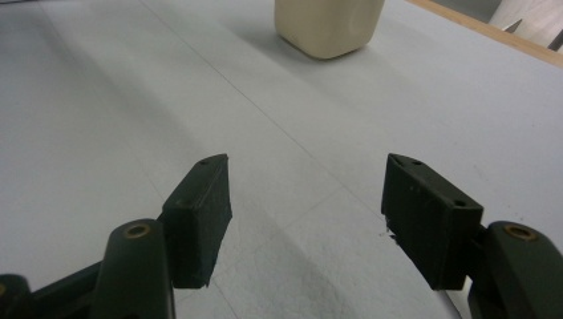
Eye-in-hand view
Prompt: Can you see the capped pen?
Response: no

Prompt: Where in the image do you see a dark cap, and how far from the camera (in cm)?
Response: I can't see the dark cap here.

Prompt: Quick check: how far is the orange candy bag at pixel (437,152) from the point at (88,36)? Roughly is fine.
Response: This photo doesn't show any orange candy bag.

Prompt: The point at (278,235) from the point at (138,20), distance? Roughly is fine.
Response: They're about 27 cm apart.

